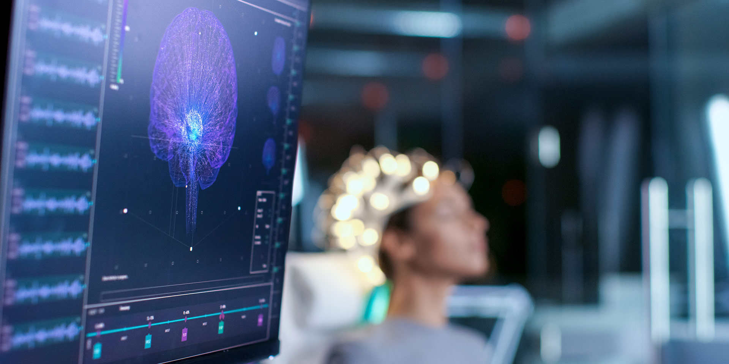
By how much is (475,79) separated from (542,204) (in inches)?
54.2

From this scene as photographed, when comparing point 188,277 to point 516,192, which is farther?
point 516,192

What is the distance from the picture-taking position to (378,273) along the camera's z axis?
1932 millimetres

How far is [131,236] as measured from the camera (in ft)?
2.30

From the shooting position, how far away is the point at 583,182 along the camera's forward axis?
632 centimetres

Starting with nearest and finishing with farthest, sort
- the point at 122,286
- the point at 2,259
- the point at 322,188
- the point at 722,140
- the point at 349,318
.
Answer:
the point at 2,259 < the point at 122,286 < the point at 349,318 < the point at 722,140 < the point at 322,188

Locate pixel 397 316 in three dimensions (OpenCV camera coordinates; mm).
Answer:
(89, 363, 1790)

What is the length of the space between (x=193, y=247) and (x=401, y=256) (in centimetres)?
109

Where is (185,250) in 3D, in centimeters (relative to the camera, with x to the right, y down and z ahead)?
(-21, 8, 78)

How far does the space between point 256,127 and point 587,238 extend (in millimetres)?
5868

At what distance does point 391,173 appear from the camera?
1.91m

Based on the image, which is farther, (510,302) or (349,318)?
(510,302)

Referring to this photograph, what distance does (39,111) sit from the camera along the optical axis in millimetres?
591

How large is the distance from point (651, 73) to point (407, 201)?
532cm

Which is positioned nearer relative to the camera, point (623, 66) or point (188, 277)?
point (188, 277)

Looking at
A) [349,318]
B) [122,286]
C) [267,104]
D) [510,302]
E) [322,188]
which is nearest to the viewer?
[122,286]

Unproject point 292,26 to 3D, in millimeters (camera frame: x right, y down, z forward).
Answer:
(-102, -219, 938)

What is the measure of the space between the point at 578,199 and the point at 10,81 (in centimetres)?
622

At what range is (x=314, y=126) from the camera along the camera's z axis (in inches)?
252

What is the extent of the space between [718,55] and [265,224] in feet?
8.73

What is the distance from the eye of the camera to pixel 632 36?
6.21m

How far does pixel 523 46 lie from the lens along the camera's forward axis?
254 inches

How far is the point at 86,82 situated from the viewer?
64cm
